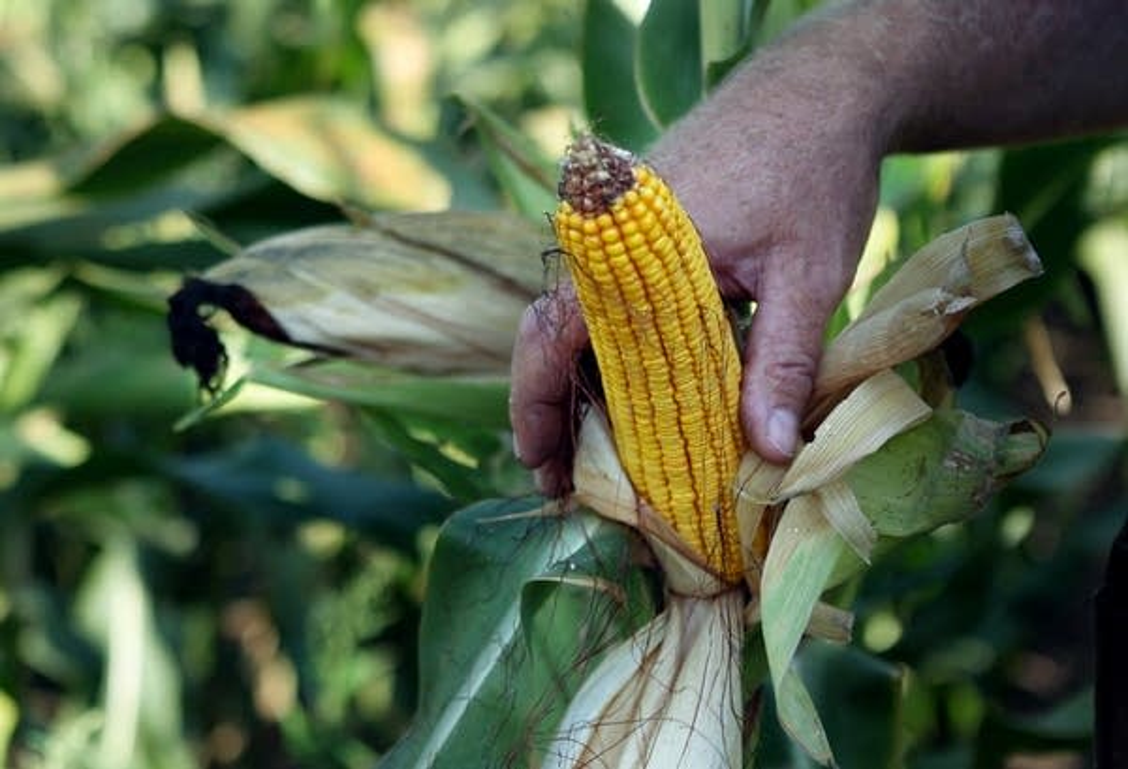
**Question:** what is distance of the corn husk seen at (390,290) to the camera
[centimetres] No need to be exact.
**Answer:** about 107 centimeters

**Question:** The surface at (568,517) vs the surface at (446,435): is the first one nearer the camera?
**Answer:** yes

**Question:** What is the distance between the corn husk seen at (390,290) and the surface at (1112,660), measured point to point, in centimetres? No need to be exact.
**Answer:** about 32 centimeters

**Question:** Please report the distance between the lens and the surface at (1112,660). [centimetres] No need to be exact.
**Answer:** about 94 centimeters

